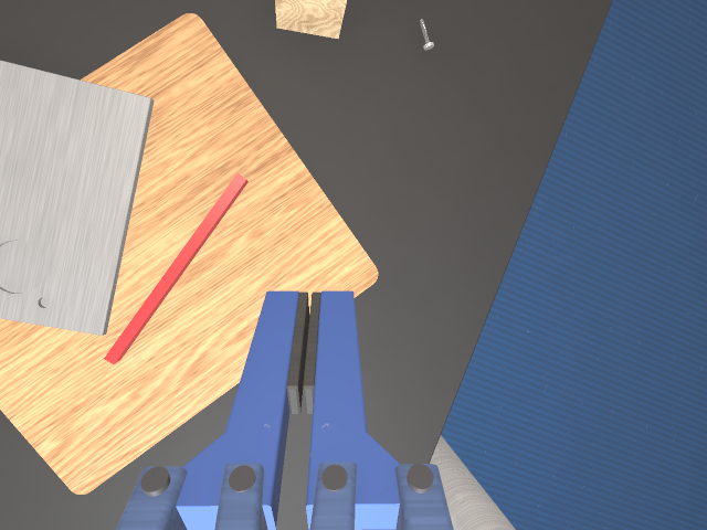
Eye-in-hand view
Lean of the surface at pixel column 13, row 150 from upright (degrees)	90
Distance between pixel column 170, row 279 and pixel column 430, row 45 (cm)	31.9
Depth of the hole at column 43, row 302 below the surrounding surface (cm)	0.4
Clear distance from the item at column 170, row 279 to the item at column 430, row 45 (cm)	20.8
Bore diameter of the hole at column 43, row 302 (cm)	0.9
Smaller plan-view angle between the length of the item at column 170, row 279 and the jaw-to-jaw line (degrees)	55
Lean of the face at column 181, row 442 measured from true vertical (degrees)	90
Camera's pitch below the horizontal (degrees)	82
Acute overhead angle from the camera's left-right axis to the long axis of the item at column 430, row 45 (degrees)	72
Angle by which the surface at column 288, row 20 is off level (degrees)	90
